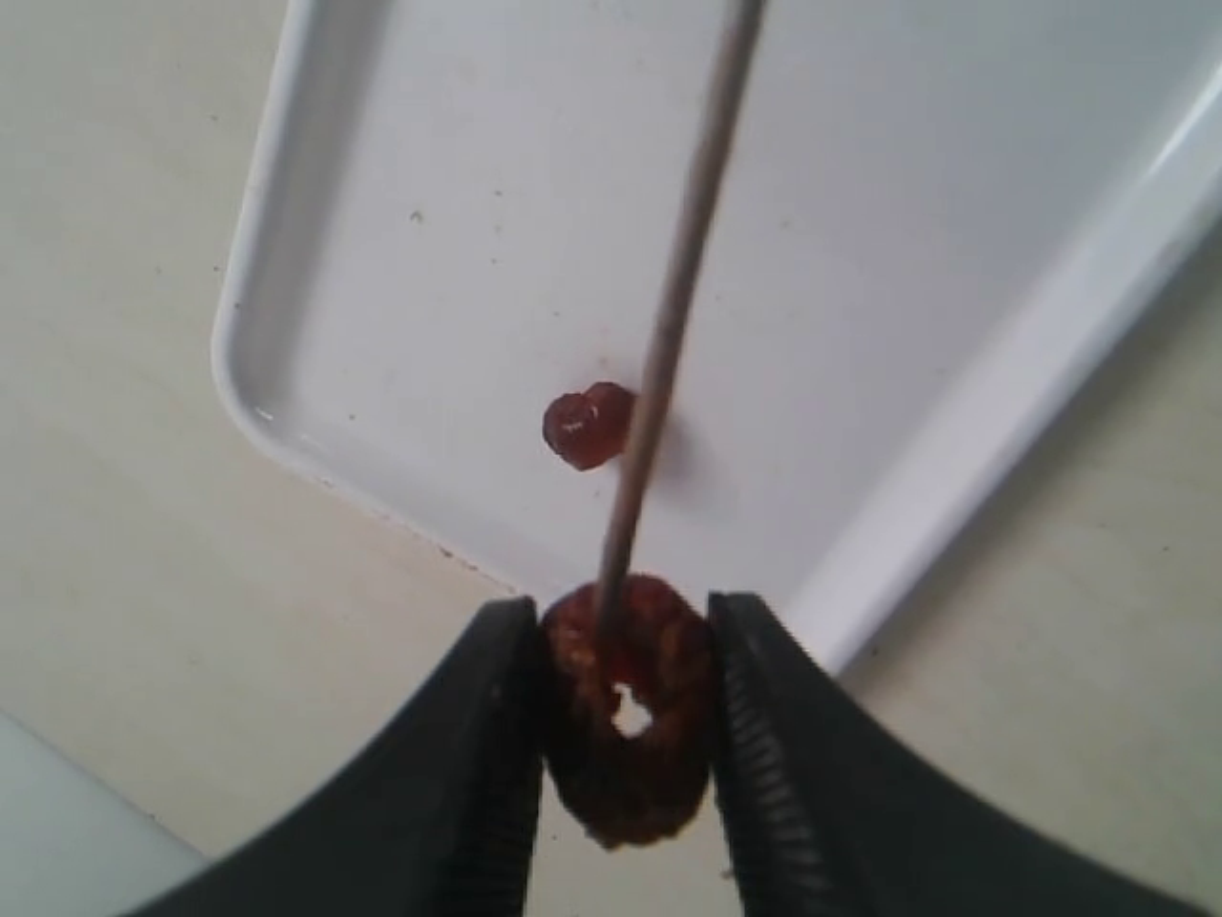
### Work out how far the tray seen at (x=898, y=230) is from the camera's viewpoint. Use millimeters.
204mm or so.

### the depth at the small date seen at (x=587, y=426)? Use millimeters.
Roughly 226mm from the viewpoint.

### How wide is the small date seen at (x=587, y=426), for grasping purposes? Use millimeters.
roughly 21mm

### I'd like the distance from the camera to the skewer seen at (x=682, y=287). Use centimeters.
22.0cm.

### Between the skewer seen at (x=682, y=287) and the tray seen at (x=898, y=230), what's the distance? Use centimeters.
About 4.9cm, straight-line.

